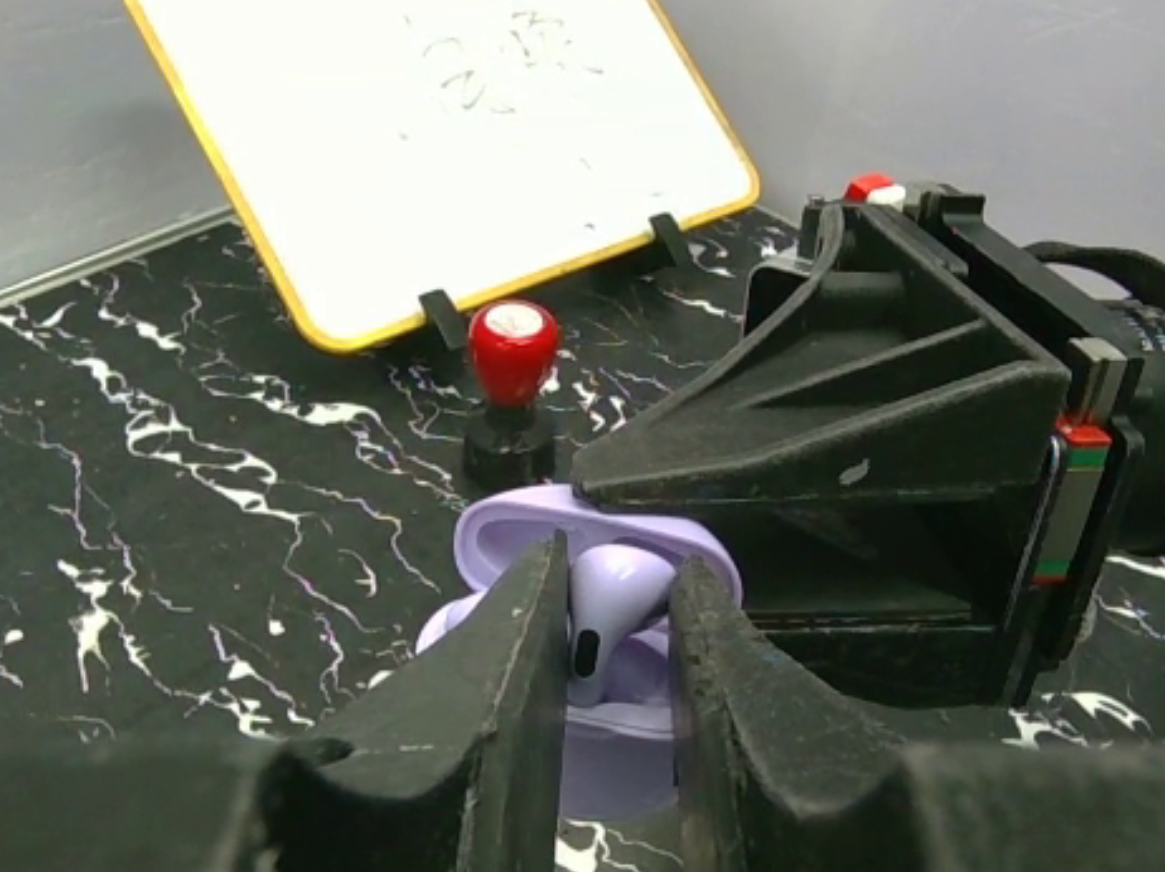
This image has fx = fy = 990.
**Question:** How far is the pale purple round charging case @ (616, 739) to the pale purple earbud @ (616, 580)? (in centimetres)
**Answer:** 2.4 cm.

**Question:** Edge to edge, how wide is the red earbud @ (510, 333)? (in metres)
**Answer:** 0.034 m.

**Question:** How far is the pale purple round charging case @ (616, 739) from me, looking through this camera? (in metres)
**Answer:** 0.143 m.

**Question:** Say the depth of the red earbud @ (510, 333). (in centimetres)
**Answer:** 38.5 cm.

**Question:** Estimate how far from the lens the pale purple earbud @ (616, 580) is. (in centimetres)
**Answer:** 13.8 cm.

